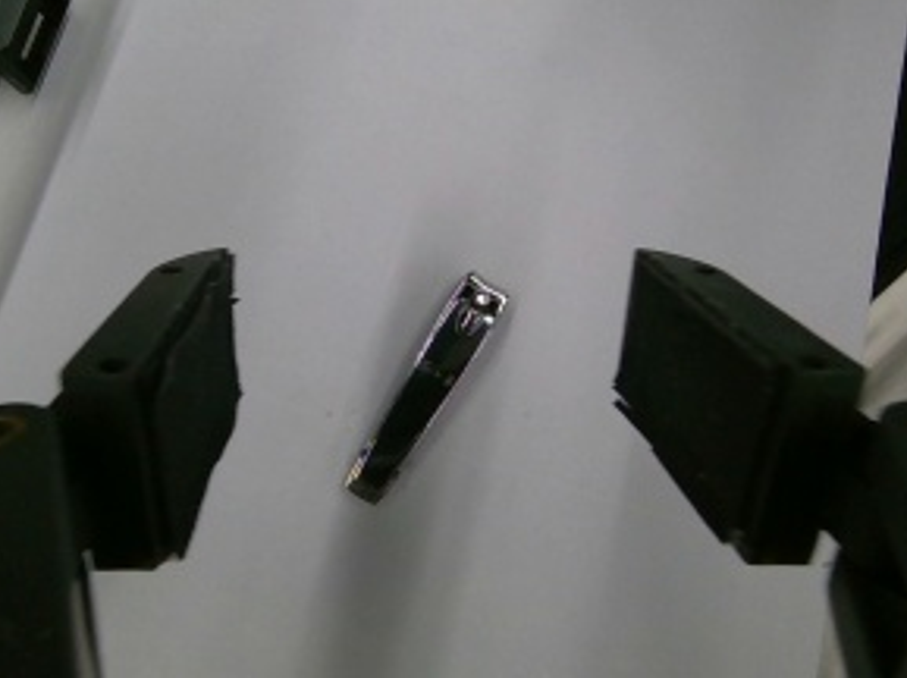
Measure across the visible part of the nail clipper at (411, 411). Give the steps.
True span ~ 5.7 cm
Endpoints: (360, 498), (489, 282)
Apparent span = sqrt((489 - 360)**2 + (498 - 282)**2) = 252 px
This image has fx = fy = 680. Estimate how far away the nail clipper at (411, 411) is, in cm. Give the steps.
Depth = focal length * true span / apparent span = 680 * 5.7 / 252 = 15.4 cm
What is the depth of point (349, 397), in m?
0.160
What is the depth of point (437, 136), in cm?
17.4
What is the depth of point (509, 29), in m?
0.180
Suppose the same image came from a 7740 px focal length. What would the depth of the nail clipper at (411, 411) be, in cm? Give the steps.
Depth = focal length * true span / apparent span = 7740 * 5.7 / 252 = 175.1 cm
